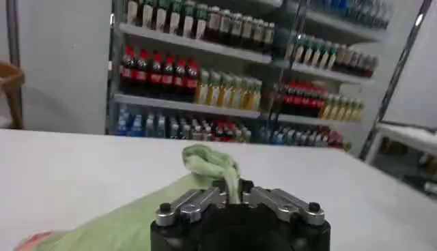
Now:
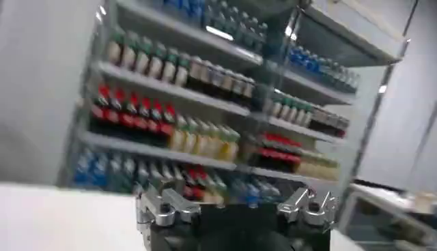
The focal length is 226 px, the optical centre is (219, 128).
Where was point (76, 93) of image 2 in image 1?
[101, 58]
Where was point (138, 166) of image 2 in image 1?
[169, 122]
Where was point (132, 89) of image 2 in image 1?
[155, 47]
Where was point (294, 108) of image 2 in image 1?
[318, 51]
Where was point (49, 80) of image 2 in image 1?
[75, 47]
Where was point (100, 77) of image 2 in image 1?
[121, 38]
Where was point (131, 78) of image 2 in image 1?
[152, 36]
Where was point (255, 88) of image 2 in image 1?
[276, 33]
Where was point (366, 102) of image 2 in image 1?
[399, 37]
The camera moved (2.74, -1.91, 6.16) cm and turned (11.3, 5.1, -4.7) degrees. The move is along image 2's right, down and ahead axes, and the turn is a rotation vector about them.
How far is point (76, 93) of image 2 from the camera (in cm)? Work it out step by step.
Match in image 1: (101, 58)
Lens distortion: small
With the camera's turn undone = (101, 58) rotated by (-11.3, -5.1, 4.7) degrees = (85, 92)
Disparity in x = 85 − 76 = 9 px, too small to triangulate
Estimated depth ≈ 155.1 cm
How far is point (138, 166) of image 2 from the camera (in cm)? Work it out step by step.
Match in image 1: (169, 122)
Lens distortion: small
With the camera's turn undone = (169, 122) rotated by (-11.3, -5.1, 4.7) degrees = (145, 162)
Disparity in x = 145 − 138 = 7 px, too small to triangulate
Estimated depth ≈ 132.9 cm
